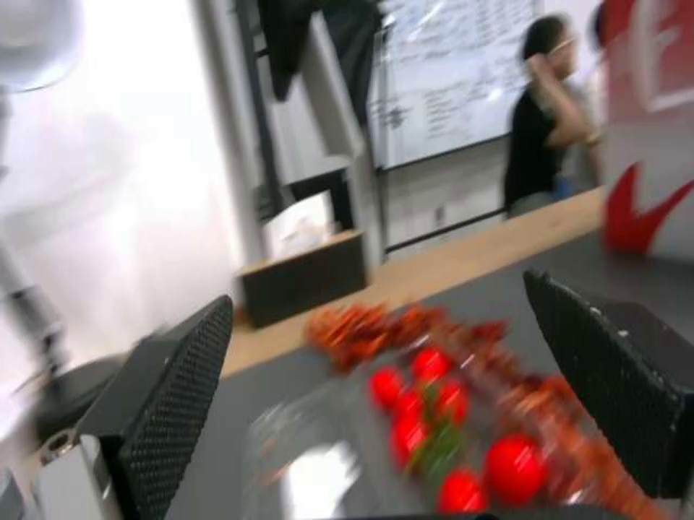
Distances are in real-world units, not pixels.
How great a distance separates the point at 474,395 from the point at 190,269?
0.522 metres

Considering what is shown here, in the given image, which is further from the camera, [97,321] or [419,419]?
[97,321]

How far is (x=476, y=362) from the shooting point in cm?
32.3

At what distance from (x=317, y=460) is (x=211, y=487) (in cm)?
9.7

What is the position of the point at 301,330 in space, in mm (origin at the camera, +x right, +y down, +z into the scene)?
(-71, 80, 553)

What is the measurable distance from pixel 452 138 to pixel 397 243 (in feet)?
2.548

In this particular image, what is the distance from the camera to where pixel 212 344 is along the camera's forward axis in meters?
0.102

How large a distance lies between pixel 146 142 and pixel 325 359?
0.449 metres

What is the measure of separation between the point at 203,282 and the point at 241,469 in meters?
0.389

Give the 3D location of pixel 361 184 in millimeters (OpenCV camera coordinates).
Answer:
(119, -471, 2811)

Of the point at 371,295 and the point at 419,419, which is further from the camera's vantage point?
the point at 371,295

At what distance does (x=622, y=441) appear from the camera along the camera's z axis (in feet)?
0.258

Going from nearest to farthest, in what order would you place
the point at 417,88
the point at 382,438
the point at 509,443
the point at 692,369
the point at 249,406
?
1. the point at 692,369
2. the point at 509,443
3. the point at 382,438
4. the point at 249,406
5. the point at 417,88

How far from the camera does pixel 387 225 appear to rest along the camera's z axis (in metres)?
2.954

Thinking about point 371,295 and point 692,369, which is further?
point 371,295

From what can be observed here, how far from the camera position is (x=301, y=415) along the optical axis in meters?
0.339

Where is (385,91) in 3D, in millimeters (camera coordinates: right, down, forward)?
(295, -963, 2620)

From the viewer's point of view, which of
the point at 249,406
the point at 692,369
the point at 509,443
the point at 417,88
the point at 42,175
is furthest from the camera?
the point at 417,88

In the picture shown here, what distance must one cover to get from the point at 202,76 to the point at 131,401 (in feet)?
2.142

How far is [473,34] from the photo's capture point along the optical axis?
8.847 feet

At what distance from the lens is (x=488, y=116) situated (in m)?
2.809

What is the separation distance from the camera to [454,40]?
8.768 ft

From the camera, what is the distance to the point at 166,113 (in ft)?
2.039
